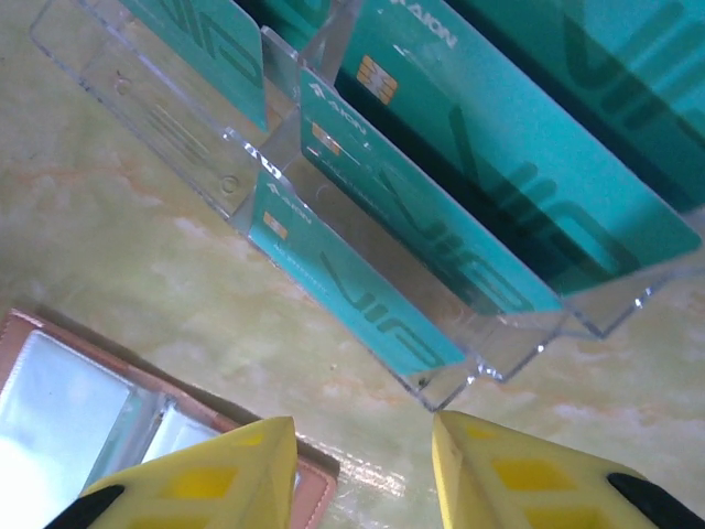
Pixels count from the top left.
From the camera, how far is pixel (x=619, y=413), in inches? 6.9 inches
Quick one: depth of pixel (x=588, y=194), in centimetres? 9.1 centimetres
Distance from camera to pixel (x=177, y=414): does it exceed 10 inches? nope
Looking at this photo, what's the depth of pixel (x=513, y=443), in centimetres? 7.4 centimetres
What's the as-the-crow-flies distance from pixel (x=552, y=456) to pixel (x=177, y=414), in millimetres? 158 millimetres
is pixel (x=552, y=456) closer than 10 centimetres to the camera yep
